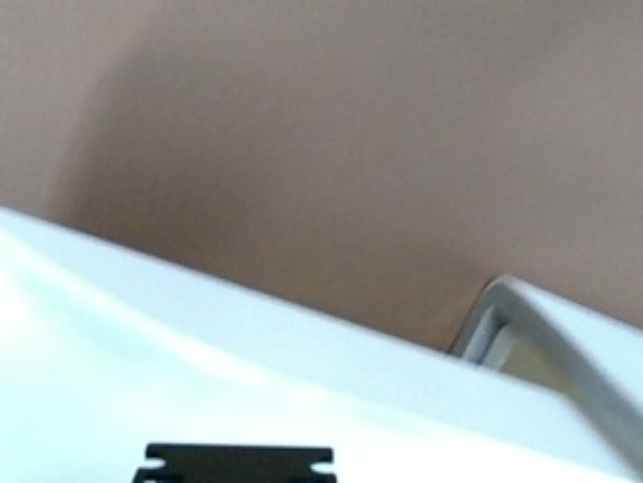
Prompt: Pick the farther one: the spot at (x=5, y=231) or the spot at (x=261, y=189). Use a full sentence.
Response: Out of the spot at (x=5, y=231) and the spot at (x=261, y=189), the one further from the camera is the spot at (x=261, y=189).

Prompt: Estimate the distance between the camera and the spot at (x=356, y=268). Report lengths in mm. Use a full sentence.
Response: From the viewpoint of this photo, the spot at (x=356, y=268) is 354 millimeters away.

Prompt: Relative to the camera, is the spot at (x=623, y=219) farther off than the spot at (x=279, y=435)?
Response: yes

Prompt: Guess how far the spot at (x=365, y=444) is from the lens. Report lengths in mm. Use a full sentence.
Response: In camera coordinates, the spot at (x=365, y=444) has a depth of 318 millimeters.

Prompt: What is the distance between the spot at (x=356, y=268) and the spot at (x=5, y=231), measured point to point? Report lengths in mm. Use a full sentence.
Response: The distance separating the spot at (x=356, y=268) and the spot at (x=5, y=231) is roughly 164 millimeters.

